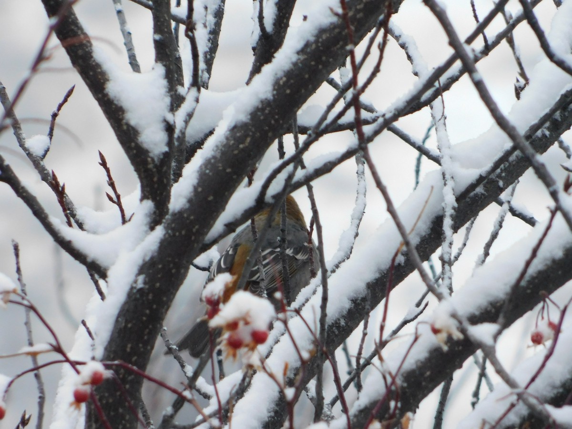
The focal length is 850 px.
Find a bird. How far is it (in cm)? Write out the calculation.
Location: (269, 265)
Edges: (179, 349), (305, 222)
Apparent size = sqrt((305 - 179)**2 + (349 - 222)**2) = 179 px
True size ~ 19.0 cm
Depth = focal length * true size / apparent size = 850 * 19.0 / 179 = 90.2 cm
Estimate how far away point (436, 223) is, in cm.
49.4
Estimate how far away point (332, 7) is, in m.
0.45
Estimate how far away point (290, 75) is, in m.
0.44
